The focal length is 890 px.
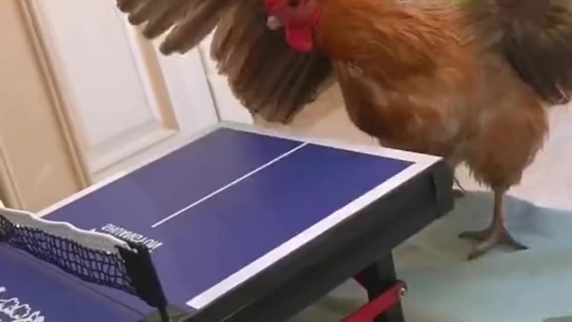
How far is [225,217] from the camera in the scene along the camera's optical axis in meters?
1.17

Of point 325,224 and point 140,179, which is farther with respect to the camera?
point 140,179

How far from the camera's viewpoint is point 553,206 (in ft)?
6.39

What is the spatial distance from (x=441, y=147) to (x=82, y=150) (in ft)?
2.99

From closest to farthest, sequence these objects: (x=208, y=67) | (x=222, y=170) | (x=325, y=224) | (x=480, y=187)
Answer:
1. (x=325, y=224)
2. (x=222, y=170)
3. (x=480, y=187)
4. (x=208, y=67)

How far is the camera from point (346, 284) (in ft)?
5.04

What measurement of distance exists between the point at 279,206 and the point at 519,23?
0.51 meters

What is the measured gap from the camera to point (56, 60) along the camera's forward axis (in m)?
1.93

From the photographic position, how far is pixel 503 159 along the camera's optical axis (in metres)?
1.47

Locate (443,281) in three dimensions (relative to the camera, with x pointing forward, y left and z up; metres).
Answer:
(1.50, -0.26, -0.20)

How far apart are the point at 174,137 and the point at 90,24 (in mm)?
338

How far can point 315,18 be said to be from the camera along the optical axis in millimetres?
1312

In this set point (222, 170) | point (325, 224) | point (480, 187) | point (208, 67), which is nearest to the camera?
point (325, 224)

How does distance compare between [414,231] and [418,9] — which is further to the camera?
[418,9]

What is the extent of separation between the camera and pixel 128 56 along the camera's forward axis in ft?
6.82

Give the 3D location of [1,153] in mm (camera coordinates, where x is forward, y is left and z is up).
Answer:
(1896, 604, 16)

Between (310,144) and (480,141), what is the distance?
288 mm

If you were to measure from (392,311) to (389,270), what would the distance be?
0.06 meters

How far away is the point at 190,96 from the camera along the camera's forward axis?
7.23 feet

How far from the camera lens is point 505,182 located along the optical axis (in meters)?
1.52

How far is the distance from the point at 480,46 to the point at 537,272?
39 centimetres

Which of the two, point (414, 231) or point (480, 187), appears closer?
point (414, 231)

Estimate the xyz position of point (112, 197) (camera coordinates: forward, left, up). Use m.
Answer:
(1.35, 0.26, -0.06)
